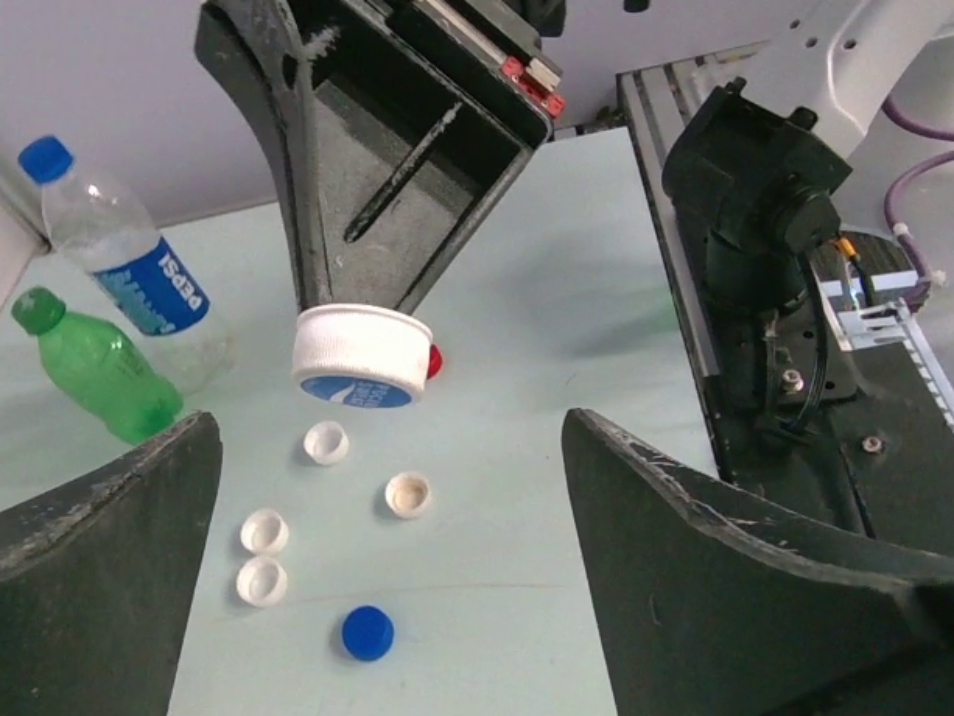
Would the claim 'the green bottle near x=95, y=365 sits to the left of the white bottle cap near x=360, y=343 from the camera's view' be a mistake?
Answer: no
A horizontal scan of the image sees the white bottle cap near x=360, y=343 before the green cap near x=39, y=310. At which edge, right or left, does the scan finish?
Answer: left
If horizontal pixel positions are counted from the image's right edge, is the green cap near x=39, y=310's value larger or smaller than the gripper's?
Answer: larger
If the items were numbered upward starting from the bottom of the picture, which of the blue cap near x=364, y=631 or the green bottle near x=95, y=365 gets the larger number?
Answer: the green bottle
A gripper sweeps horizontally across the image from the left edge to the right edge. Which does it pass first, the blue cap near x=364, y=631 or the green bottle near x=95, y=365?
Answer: the green bottle
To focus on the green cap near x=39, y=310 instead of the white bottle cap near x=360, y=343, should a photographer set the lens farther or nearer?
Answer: farther
